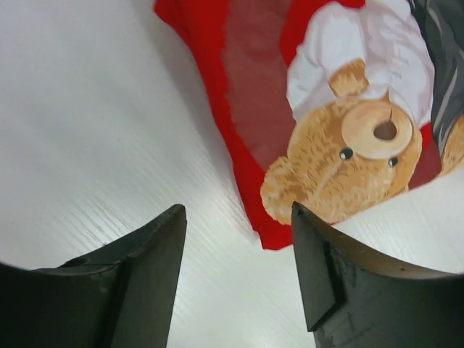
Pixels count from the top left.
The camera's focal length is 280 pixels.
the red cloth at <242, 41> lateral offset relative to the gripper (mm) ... right by 2
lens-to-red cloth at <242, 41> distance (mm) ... 176
